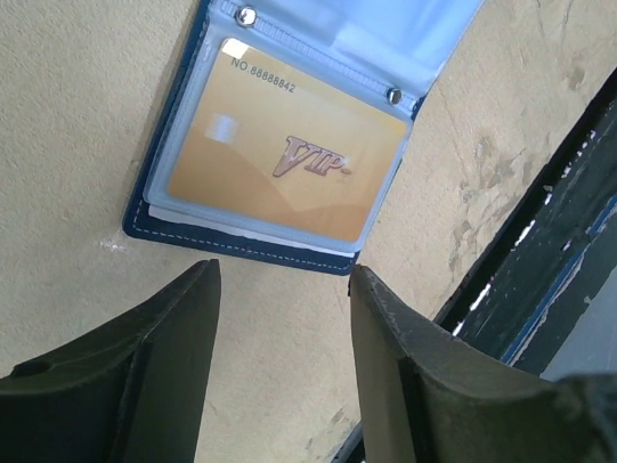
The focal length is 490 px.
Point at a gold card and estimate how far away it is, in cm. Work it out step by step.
Location: (290, 146)
Opposite edges: (258, 218), (317, 80)
Size in the image = √((317 − 258)² + (218 − 80)²) = 150 px
Real size ≈ 5.3 cm
Distance = focal length × real size ÷ size in the image = 490 × 5.3 ÷ 150 = 17.3 cm
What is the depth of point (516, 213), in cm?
27.9
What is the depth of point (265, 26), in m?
0.159
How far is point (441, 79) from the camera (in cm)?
21.5
